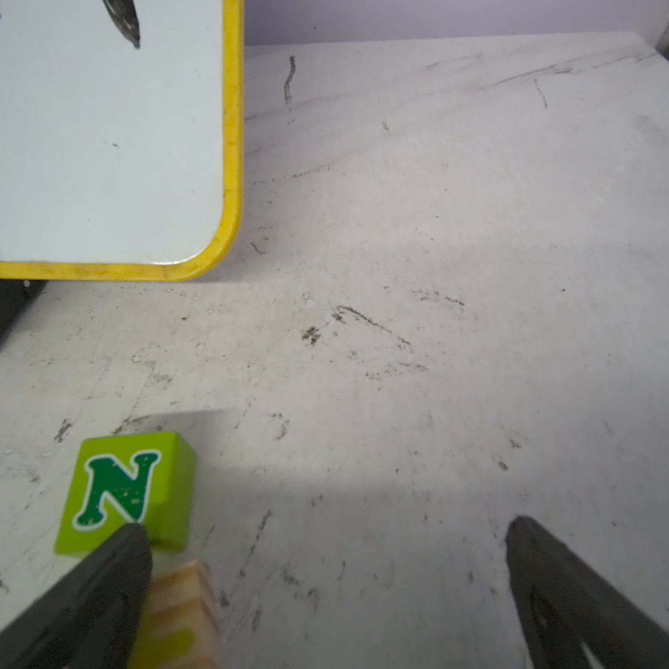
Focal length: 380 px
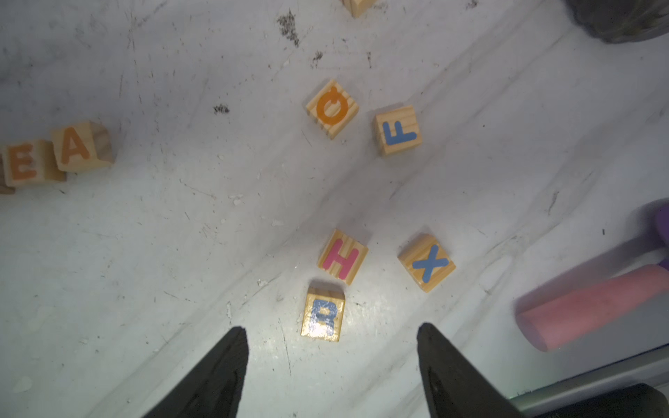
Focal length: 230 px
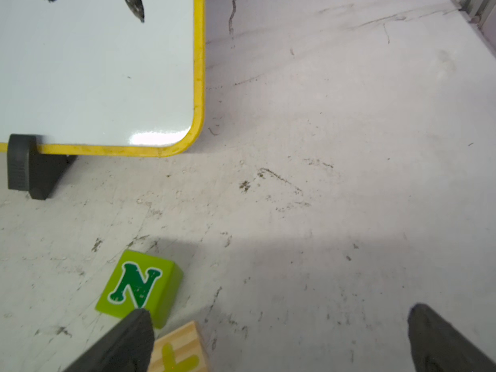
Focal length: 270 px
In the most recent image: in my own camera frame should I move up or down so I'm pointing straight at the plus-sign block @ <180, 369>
Down
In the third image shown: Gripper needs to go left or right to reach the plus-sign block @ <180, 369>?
Left
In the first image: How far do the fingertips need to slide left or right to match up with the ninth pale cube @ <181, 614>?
3.5 cm to the left
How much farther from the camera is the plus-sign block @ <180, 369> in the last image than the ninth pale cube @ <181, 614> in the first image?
2.9 cm
